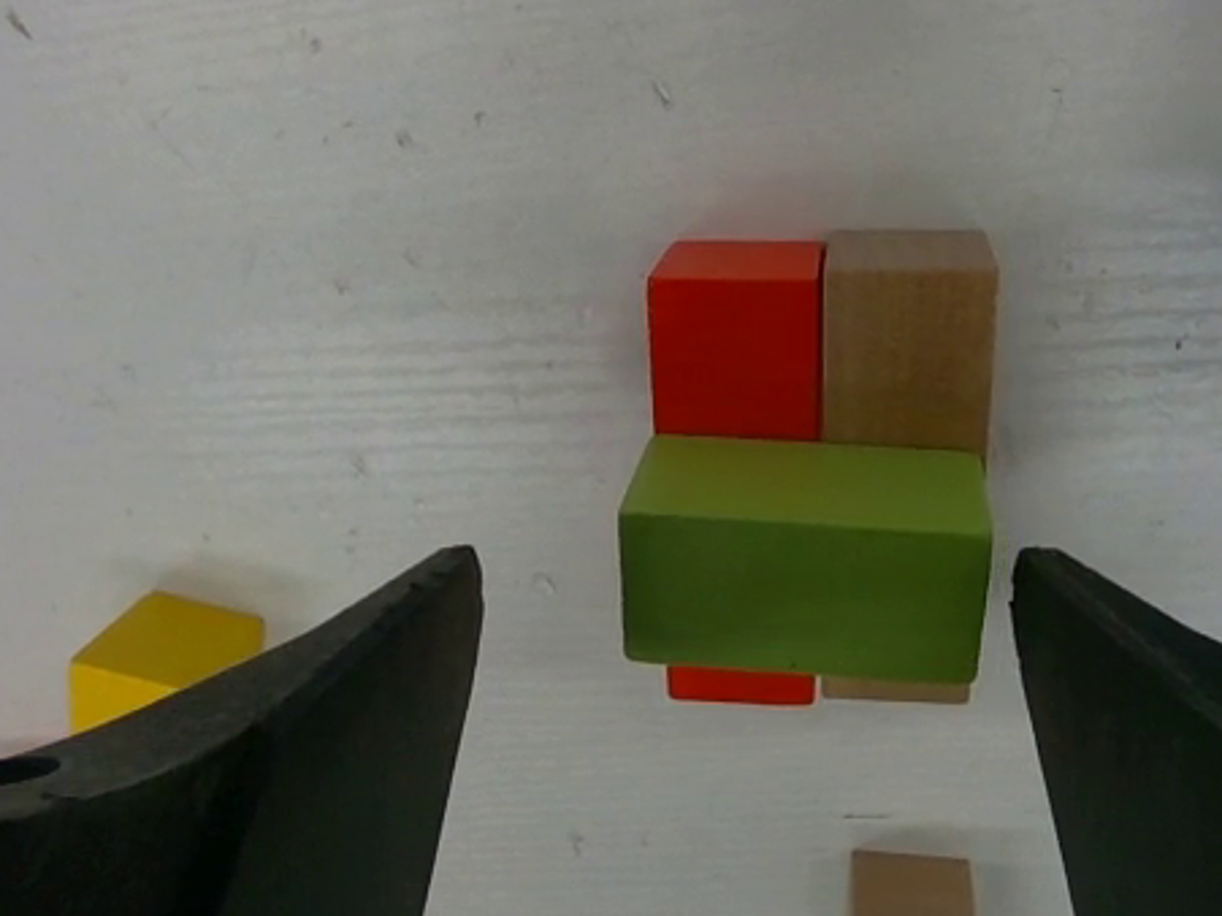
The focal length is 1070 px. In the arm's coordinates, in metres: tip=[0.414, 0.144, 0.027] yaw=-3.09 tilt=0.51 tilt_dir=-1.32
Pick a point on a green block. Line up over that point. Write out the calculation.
Green block: pixel (787, 556)
Spot straight below the gripper: (754, 551)
Offset right in the image ≈ 0.005 m
Offset up in the image ≈ 0.001 m
Image right, in the arm's axes = (cos(yaw), sin(yaw)) = (cos(-3.09), sin(-3.09)) = (-0.999, -0.052)
Image up, in the arm's axes = (-sin(yaw), cos(yaw)) = (0.052, -0.999)
Move = offset right × image right + offset up × image up = 0.005 × (-0.999, -0.052) + 0.001 × (0.052, -0.999) = (-0.005, -0.001) m
Goal = tip + move = (0.414, 0.144) + (-0.005, -0.001) = (0.409, 0.143) m
Length of the move = √((-0.005)² + (-0.001)²) = 0.005 m
Lined up before moving (within 0.02 m)? 0.005 < 0.02, so yes
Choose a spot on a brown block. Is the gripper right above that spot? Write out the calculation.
Brown block: pixel (914, 909)
Spot straight below the gripper: (754, 551)
Offset right in the image ≈ 0.027 m
Offset up in the image ≈ -0.096 m
Image right, in the arm's axes = (cos(yaw), sin(yaw)) = (cos(-3.09), sin(-3.09)) = (-0.999, -0.052)
Image up, in the arm's axes = (-sin(yaw), cos(yaw)) = (0.052, -0.999)
Move = offset right × image right + offset up × image up = 0.027 × (-0.999, -0.052) + (-0.096) × (0.052, -0.999) = (-0.032, 0.095) m
Goal = tip + move = (0.414, 0.144) + (-0.032, 0.095) = (0.382, 0.239) m
Length of the move = √((-0.032)² + 0.095²) = 0.100 m
Lined up (within 0.02 m)? 0.100 ≥ 0.02, so no
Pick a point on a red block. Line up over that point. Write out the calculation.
Red block: pixel (732, 304)
Spot straight below the gripper: (754, 551)
Offset right in the image ≈ -0.005 m
Offset up in the image ≈ 0.030 m
Image right, in the arm's axes = (cos(yaw), sin(yaw)) = (cos(-3.09), sin(-3.09)) = (-0.999, -0.052)
Image up, in the arm's axes = (-sin(yaw), cos(yaw)) = (0.052, -0.999)
Move = offset right × image right + offset up × image up = -0.005 × (-0.999, -0.052) + 0.030 × (0.052, -0.999) = (0.007, -0.030) m
Goal = tip + move = (0.414, 0.144) + (0.007, -0.030) = (0.421, 0.114) m
Length of the move = √(0.007² + (-0.030)²) = 0.031 m
Lined up before moving (within 0.02 m)? 0.031 ≥ 0.02, so no
